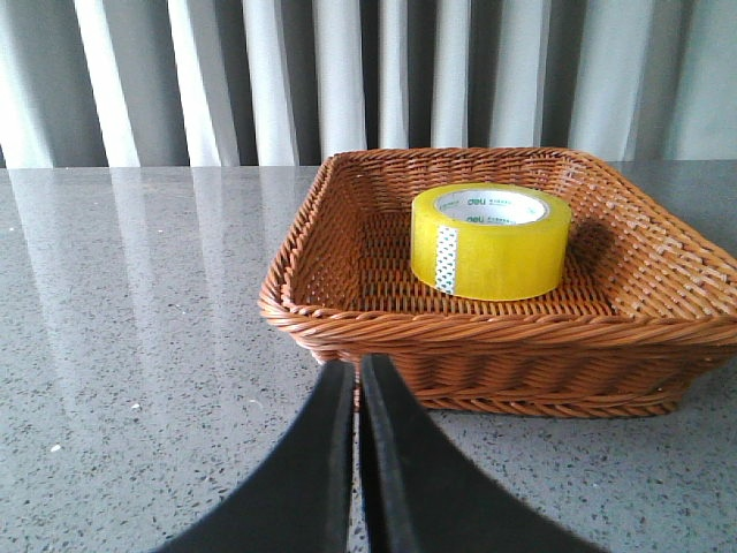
**What's the spatial distance between the tape at pixel x=492, y=240 and the spot at x=313, y=163? Measure in millimeters.**
481 mm.

